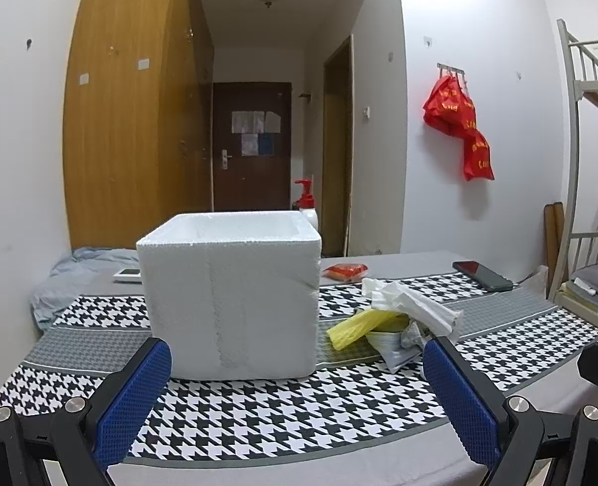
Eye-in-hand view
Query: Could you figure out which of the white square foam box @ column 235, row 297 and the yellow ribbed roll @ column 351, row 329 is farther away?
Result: the yellow ribbed roll
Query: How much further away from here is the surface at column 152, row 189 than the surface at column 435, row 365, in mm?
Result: 1305 mm
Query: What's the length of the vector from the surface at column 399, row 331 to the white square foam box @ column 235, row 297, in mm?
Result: 205 mm
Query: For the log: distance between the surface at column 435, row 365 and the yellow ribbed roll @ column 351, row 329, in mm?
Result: 264 mm
